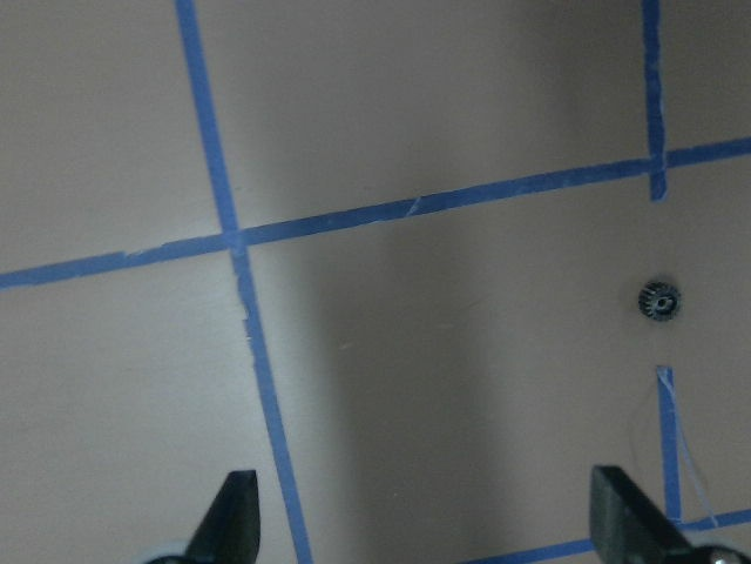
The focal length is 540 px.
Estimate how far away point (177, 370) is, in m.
0.307
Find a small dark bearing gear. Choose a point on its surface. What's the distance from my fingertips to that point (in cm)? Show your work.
Where the fingertips would meet: pixel (420, 479), depth ≈ 16.0 cm
Small dark bearing gear: pixel (658, 296), depth ≈ 30.0 cm
Forward = object depth − fingertip depth = 30.0 − 16.0 = 14.0 cm
Right of the fingertips ≈ 14.2 cm
Down from the fingertips ≈ -5.1 cm
Total distance = √(forward² + right² + down²) = √(14.0² + 14.2² + (-5.1)²) = 20.6 cm
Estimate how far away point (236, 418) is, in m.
0.314
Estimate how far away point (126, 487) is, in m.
0.322
